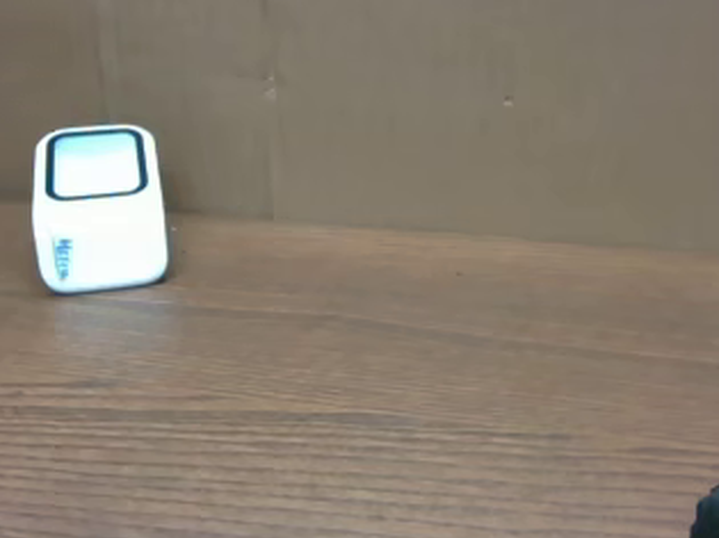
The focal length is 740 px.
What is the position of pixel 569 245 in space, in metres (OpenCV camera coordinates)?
(0.173, -0.020, 0.617)

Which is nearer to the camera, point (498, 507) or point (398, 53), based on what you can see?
point (498, 507)

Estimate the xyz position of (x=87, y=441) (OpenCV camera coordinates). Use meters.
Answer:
(-0.143, 0.090, 0.386)

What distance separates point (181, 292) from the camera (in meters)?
0.531

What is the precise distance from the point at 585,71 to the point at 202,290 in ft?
1.085

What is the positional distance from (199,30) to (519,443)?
0.409 metres

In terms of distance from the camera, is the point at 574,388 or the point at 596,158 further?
the point at 596,158

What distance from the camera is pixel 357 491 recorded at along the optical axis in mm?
359

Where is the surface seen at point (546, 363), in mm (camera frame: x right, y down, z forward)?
(115, 58, 462)

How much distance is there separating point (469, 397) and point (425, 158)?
0.809ft

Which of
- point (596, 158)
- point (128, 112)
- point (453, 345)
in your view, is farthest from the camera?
point (128, 112)

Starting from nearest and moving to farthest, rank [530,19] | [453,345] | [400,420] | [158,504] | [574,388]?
1. [158,504]
2. [400,420]
3. [574,388]
4. [453,345]
5. [530,19]

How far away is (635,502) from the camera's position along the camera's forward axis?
35.8cm

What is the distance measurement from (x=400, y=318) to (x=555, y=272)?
5.61 inches

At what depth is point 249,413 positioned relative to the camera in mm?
411

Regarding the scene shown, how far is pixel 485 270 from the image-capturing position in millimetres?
575

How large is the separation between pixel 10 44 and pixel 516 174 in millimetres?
448

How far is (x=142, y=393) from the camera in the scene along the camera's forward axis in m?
0.424

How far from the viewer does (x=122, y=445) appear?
1.257 feet

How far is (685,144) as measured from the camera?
57.3 cm

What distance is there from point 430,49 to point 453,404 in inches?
11.38

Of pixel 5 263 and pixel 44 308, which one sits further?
pixel 5 263

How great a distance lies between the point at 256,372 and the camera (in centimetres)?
44.5
